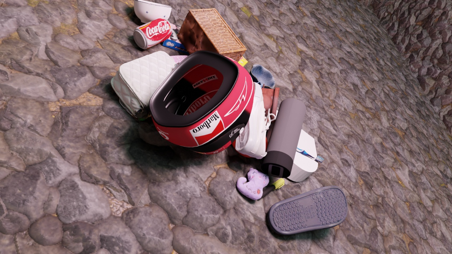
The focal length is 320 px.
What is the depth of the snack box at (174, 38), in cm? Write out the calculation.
Opposite edges: (162, 43), (188, 53)
Actual span across the line of sight ≈ 9.3 cm
Apparent span = √((188 − 162)² + (53 − 43)²) = 28 px
Distance from the camera = focal length × actual span / apparent span = 320 × 9.3 / 28 = 106.3 cm
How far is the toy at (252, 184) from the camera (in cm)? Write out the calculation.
Opposite edges: (237, 180), (262, 194)
Actual span across the line of sight ≈ 7.9 cm
Apparent span = √((262 − 237)² + (194 − 180)²) = 29 px
Distance from the camera = focal length × actual span / apparent span = 320 × 7.9 / 29 = 87.2 cm
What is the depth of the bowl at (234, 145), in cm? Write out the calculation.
Opposite edges: (231, 145), (268, 142)
Actual span across the line of sight ≈ 10.8 cm
Apparent span = √((268 − 231)² + (145 − 142)²) = 37 px
Distance from the camera = focal length × actual span / apparent span = 320 × 10.8 / 37 = 93.4 cm
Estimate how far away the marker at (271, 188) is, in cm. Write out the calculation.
Opposite edges: (262, 194), (284, 180)
Actual span across the line of sight ≈ 7.4 cm
Apparent span = √((284 − 262)² + (194 − 180)²) = 26 px
Distance from the camera = focal length × actual span / apparent span = 320 × 7.4 / 26 = 91.1 cm
